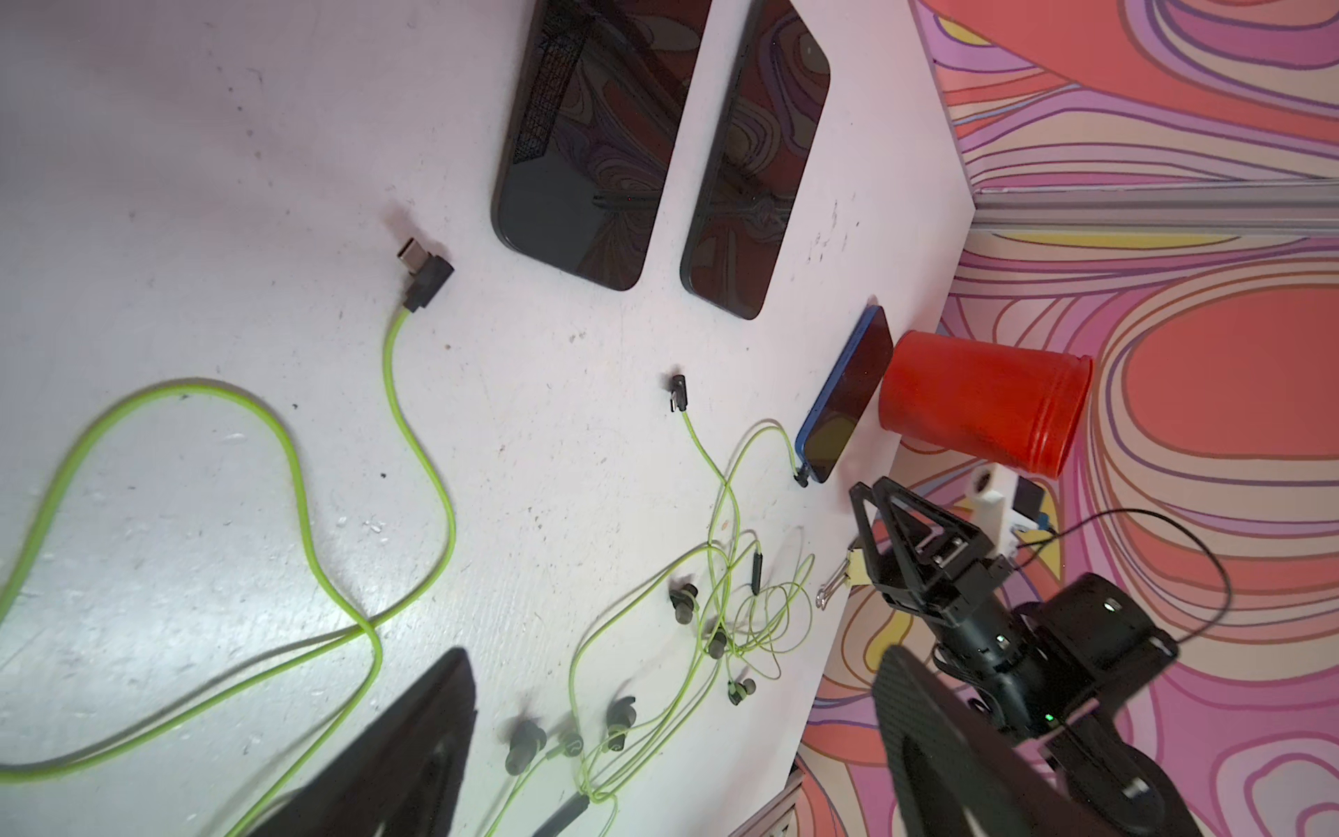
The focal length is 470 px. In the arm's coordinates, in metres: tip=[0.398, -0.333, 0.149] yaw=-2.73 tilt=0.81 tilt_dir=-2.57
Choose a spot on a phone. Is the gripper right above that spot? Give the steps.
Phone: pixel (867, 356)
Spot straight below the gripper: (430, 468)
Offset right in the image ≈ 0.363 m
Offset up in the image ≈ -0.022 m, after correcting for the viewing angle (in raw pixels, the point is above the landing spot)
Image right, in the arm's axes = (cos(yaw), sin(yaw)) = (cos(-2.73), sin(-2.73)) = (-0.916, -0.400)
Image up, in the arm's axes = (-sin(yaw), cos(yaw)) = (0.400, -0.916)
Move = offset right × image right + offset up × image up = 0.363 × (-0.916, -0.400) + (-0.022) × (0.400, -0.916) = (-0.341, -0.125) m
Target = tip + move = (0.398, -0.333) + (-0.341, -0.125) = (0.057, -0.458) m
Distance to move = √((-0.341)² + (-0.125)²) = 0.363 m
Lined up (within 0.02 m)? 0.363 ≥ 0.02, so no
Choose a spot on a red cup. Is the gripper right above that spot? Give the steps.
Red cup: pixel (992, 402)
Spot straight below the gripper: (430, 468)
Offset right in the image ≈ 0.429 m
Offset up in the image ≈ -0.059 m, after correcting for the viewing angle (in raw pixels, the point is above the landing spot)
Image right, in the arm's axes = (cos(yaw), sin(yaw)) = (cos(-2.73), sin(-2.73)) = (-0.916, -0.400)
Image up, in the arm's axes = (-sin(yaw), cos(yaw)) = (0.400, -0.916)
Move = offset right × image right + offset up × image up = 0.429 × (-0.916, -0.400) + (-0.059) × (0.400, -0.916) = (-0.417, -0.118) m
Target = tip + move = (0.398, -0.333) + (-0.417, -0.118) = (-0.019, -0.451) m
Distance to move = √((-0.417)² + (-0.118)²) = 0.433 m
Lined up (within 0.02 m)? 0.433 ≥ 0.02, so no
